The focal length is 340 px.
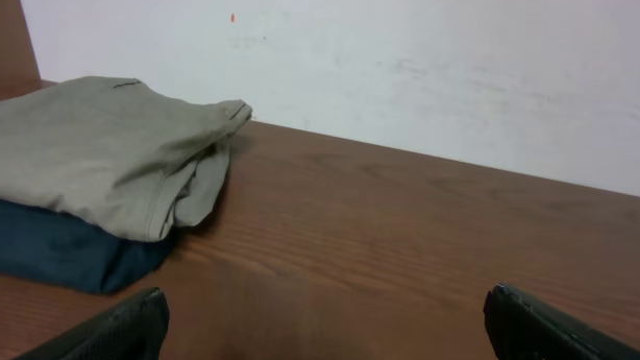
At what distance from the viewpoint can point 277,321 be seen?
278mm

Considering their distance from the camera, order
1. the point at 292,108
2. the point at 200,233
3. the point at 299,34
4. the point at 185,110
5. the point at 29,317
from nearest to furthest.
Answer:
the point at 29,317 → the point at 200,233 → the point at 185,110 → the point at 299,34 → the point at 292,108

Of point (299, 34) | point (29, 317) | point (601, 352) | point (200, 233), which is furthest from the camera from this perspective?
point (299, 34)

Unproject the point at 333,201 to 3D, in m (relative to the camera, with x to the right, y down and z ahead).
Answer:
(0.017, 0.028, 0.438)

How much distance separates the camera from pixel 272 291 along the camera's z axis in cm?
30.4

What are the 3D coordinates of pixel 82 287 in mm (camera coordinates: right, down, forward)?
(-187, 85, 268)

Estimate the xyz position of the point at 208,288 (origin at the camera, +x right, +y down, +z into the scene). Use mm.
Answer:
(-97, 95, 296)

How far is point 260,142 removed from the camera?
1.799ft

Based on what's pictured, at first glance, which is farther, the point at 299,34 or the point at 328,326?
the point at 299,34

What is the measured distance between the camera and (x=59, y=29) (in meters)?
0.575

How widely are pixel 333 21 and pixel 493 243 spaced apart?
1.286ft

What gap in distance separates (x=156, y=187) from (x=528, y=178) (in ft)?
1.952

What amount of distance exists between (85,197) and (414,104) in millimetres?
476

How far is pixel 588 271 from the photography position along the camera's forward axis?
395 millimetres

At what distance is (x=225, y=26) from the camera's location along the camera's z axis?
543 millimetres

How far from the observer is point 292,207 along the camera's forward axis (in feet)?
1.363

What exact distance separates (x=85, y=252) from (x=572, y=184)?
0.733 meters

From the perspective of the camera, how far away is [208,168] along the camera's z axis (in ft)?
1.261

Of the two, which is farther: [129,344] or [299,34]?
[299,34]

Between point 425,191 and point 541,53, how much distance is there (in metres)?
0.278

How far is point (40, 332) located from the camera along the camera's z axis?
242 millimetres

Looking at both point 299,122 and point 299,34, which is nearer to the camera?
point 299,34

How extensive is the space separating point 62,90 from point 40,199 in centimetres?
20.8
